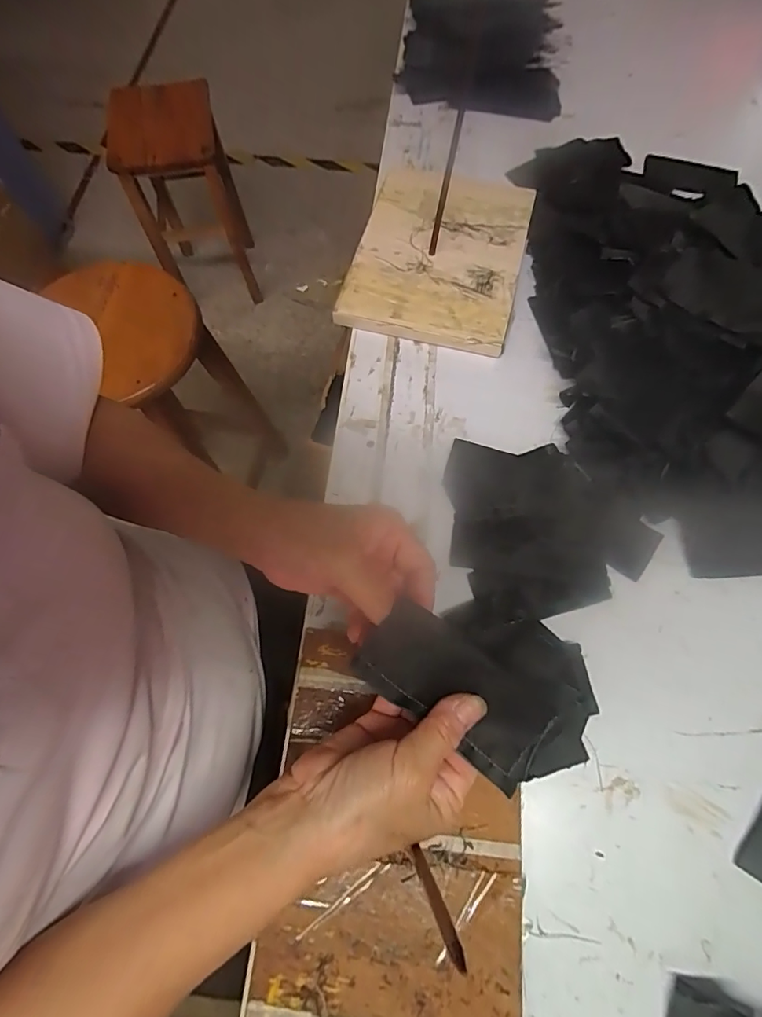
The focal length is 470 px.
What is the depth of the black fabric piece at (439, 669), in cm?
25.9
